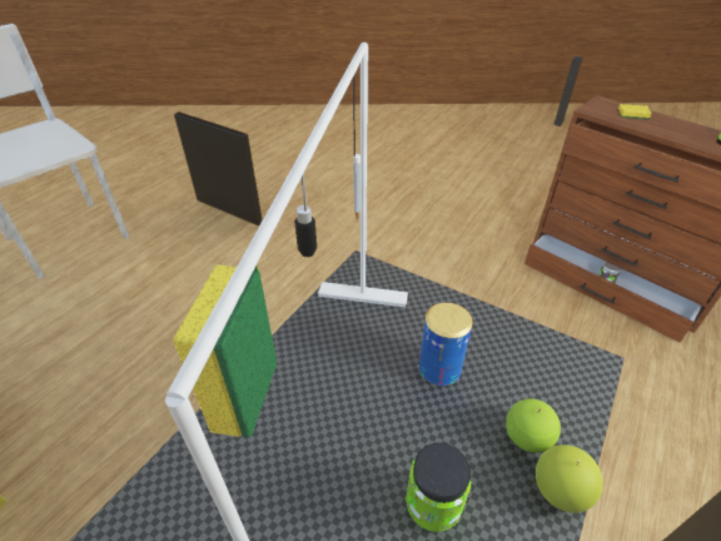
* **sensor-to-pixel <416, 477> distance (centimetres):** 53.2
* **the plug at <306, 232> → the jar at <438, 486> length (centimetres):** 32.3
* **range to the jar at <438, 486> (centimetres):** 52.3
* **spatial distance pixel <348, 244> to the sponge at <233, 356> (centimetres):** 194.9
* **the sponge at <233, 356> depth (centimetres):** 27.0
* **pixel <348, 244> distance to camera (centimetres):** 221.2
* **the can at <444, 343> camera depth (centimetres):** 65.9
